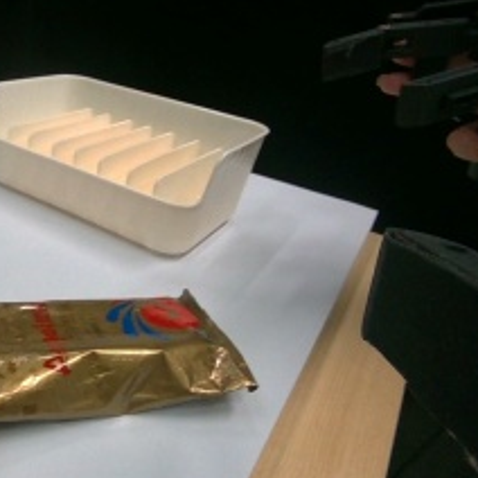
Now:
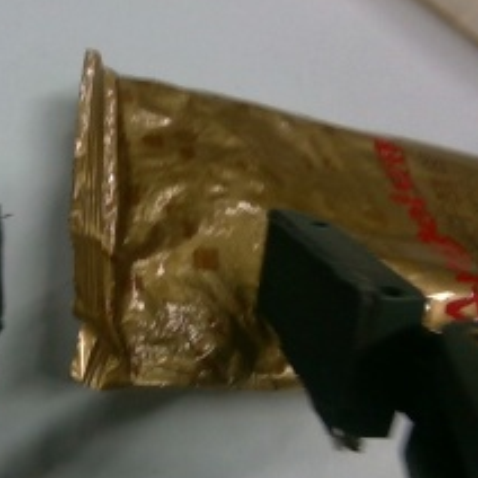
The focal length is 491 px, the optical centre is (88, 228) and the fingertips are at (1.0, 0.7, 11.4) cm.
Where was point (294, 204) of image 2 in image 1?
out of view
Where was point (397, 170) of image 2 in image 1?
[42, 314]
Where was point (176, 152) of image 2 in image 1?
out of view
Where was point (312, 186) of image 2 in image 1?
out of view
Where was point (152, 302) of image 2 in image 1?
out of view
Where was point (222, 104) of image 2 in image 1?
out of view
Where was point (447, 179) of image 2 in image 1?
[70, 313]
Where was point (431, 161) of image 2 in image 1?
[62, 307]
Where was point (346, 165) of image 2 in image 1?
[13, 319]
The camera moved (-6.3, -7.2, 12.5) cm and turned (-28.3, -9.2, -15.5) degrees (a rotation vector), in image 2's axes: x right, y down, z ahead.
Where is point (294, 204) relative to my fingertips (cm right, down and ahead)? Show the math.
Match in image 1: out of view, so can't triangulate
Estimated depth ≈ 10.6 cm
Right of the camera = (x - centre x) · depth / focal length = (294 - 88) · 10.6 / 491 = 4.4 cm
Down from the camera = (y - centre y) · depth / focal length = (204 - 228) · 10.6 / 491 = -0.5 cm
Offset = (right, down, depth) - fingertips = (4.4, -0.5, 10.6) - (1.0, 0.7, 11.4) = (3.4, -1.2, -0.8) cm
Between the fingers? maybe
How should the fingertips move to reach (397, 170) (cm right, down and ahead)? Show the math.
Match in image 1: (42, 314)
Lens distortion: small
Corrected for the turn = (42, 314) rotated by (28.3, 9.2, 15.5) degrees = (134, 62)
Disparity in x = 134 - 397 = -263 px
Pixels from centre = 134 - 88 = 46 px
Depth = (focal length · move right - pixels from centre · move ahead) / disparity = (491 · (-6.3) - 46 · 12.5) / (-263) = (-3093.3 - 575) / (-263) = -3668.3 / (-263) = 13.9 cm
Right of the camera ≈ 8.9 cm
Down from the camera ≈ -1.7 cm
Offset = (right, down, depth) - fingertips = (8.9, -1.7, 13.9) - (1.0, 0.7, 11.4) = (7.9, -2.4, 2.5) cm
Between the fingers? no
